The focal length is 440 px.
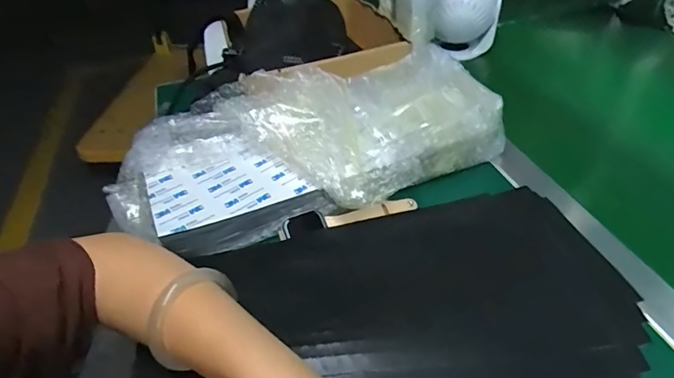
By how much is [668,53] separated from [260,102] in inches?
28.21

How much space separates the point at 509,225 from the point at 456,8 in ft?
1.126

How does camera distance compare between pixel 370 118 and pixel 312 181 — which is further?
pixel 370 118

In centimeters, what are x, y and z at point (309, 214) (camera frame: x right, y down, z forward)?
(-2.5, 2.3, 40.5)

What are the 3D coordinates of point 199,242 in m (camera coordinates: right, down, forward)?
(-0.118, 0.047, 0.382)

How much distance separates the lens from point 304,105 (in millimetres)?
441

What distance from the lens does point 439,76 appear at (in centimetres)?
46.7

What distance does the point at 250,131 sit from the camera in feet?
1.456

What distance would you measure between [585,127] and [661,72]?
0.155 meters

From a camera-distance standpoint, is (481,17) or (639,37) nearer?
(481,17)

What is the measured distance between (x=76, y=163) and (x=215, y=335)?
152.4 centimetres

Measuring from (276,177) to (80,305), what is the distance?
0.640 feet

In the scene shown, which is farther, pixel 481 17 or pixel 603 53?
pixel 603 53

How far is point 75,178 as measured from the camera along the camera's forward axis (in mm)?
1515

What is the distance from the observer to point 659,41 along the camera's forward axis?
0.752 meters

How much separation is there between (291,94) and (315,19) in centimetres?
13.8

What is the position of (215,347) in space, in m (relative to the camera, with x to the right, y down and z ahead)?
(-0.065, 0.086, 0.239)

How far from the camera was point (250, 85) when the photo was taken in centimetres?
45.7

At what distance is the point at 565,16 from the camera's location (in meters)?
1.276

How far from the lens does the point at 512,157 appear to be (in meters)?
0.476

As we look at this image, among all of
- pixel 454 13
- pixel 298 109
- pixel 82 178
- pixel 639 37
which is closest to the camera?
pixel 298 109

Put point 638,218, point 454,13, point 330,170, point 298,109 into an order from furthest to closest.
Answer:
point 638,218 > point 454,13 > point 298,109 > point 330,170

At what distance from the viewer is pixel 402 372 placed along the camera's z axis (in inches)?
11.84
